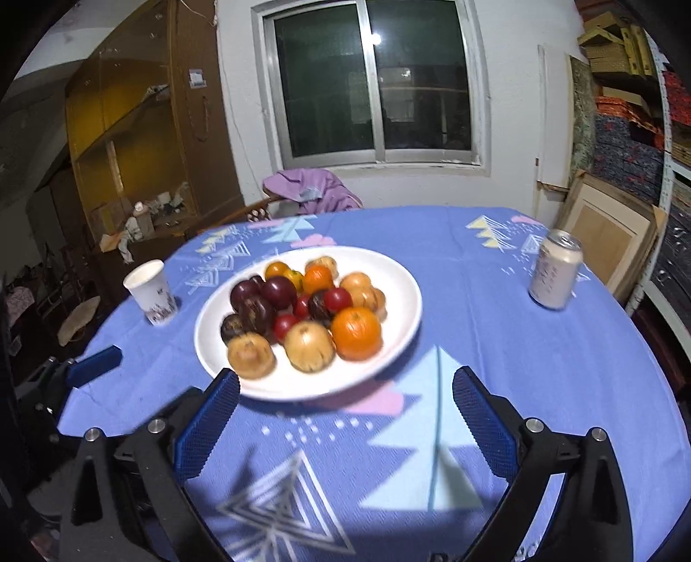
### Is the camera more than 20 in away from point (293,423)?
nope

### How much farther into the scene does point (171,145) lie than point (341,224), in inches?
22.9 in

### What's the distance to point (404,190) from the camera position, in inches?
50.8 in

### distance camera point (528,196)
In inches, please.
44.9 in

### Estimate depth: point (295,461). In inches, please.
7.0 in

### How far are point (397,348) and point (341,224) from each other, in inches?
15.0 in

### What is the Euclidean distance between point (171,145) and point (293,423), in inches?
65.8 in

### Need depth of point (397,348) from the camera. In inches, please.
8.5 in

